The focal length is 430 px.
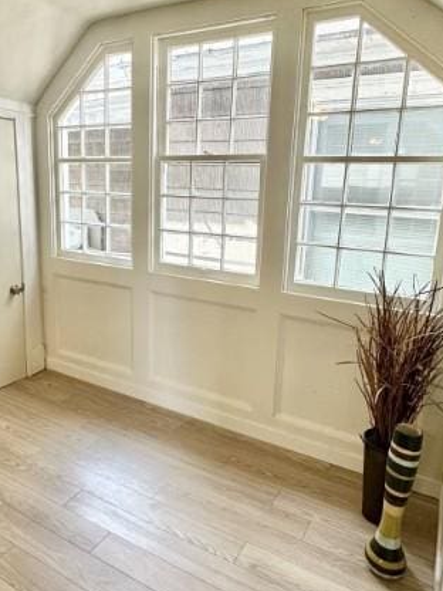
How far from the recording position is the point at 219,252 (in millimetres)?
2492

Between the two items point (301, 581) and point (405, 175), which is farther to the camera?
point (405, 175)

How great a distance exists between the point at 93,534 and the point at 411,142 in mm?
2212

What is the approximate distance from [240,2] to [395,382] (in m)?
1.98

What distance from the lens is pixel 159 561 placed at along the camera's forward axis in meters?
1.71

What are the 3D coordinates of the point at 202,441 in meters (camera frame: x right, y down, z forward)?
(-0.12, 0.83, 2.51)

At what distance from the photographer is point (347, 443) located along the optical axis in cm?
232

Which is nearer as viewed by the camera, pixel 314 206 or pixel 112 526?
pixel 112 526

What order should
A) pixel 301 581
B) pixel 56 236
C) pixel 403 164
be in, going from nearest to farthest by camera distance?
pixel 301 581
pixel 403 164
pixel 56 236

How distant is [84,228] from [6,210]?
0.52 metres

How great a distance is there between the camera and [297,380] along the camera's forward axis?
2.38m

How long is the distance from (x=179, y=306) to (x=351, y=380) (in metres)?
1.08

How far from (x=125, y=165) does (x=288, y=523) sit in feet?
7.12

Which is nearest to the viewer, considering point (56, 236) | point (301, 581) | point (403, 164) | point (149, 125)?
point (301, 581)

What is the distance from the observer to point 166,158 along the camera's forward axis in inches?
99.1

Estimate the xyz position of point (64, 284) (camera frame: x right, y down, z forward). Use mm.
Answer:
(-1157, -86, 3081)

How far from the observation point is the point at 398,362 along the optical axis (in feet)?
5.75

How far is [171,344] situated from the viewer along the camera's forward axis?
2.72 meters

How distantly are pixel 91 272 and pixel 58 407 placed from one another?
0.92 m

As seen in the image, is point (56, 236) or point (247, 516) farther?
point (56, 236)

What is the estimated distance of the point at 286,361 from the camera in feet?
7.84

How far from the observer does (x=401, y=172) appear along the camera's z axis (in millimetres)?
2004

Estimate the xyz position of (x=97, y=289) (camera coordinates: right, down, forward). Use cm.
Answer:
(-87, -5, 294)
